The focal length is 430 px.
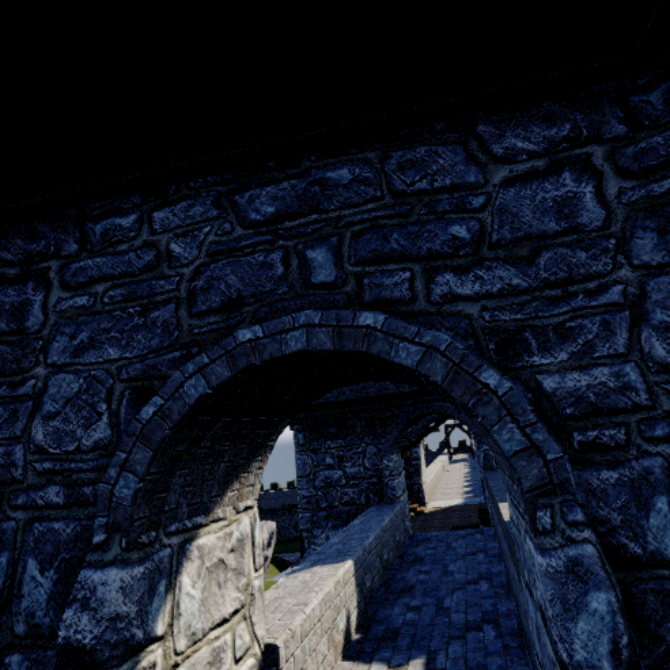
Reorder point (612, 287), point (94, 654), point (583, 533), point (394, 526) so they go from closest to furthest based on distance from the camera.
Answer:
1. point (583, 533)
2. point (612, 287)
3. point (94, 654)
4. point (394, 526)

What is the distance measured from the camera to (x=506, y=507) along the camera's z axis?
700cm

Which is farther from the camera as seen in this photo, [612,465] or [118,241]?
[118,241]

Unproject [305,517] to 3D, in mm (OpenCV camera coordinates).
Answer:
(-927, 6018, 14975)

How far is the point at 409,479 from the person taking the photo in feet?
71.6

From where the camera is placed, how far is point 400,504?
1337 centimetres

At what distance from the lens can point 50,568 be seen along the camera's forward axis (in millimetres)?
3543

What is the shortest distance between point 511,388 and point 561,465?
0.54m

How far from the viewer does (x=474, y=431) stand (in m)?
13.8

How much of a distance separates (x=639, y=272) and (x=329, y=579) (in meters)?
6.17

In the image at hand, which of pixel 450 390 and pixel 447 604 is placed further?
pixel 447 604

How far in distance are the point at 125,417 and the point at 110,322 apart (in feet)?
2.74

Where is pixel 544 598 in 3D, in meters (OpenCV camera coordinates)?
(1.26, 1.57, 2.58)

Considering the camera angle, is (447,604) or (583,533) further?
(447,604)

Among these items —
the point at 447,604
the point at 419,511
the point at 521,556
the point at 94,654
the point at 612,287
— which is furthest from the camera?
the point at 419,511

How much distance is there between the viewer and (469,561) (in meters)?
10.3

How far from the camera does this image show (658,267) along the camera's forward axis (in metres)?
2.70

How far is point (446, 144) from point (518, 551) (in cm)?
371

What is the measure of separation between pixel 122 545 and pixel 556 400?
3.19 meters

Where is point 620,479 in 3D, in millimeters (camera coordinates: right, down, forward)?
(1742, 871, 2544)

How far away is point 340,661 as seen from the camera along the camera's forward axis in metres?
6.49

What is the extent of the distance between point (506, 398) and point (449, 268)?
39.9 inches

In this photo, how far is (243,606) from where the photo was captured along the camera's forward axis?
4659 mm
